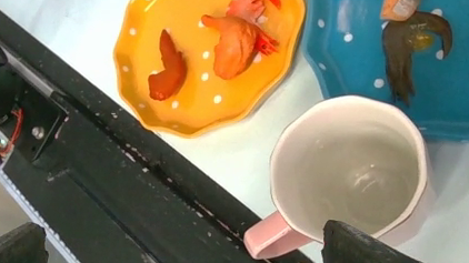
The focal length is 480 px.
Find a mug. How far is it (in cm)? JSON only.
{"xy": [349, 162], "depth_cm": 33.2}
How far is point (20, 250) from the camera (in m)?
0.126
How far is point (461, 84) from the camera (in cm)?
32.5
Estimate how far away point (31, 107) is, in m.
0.563
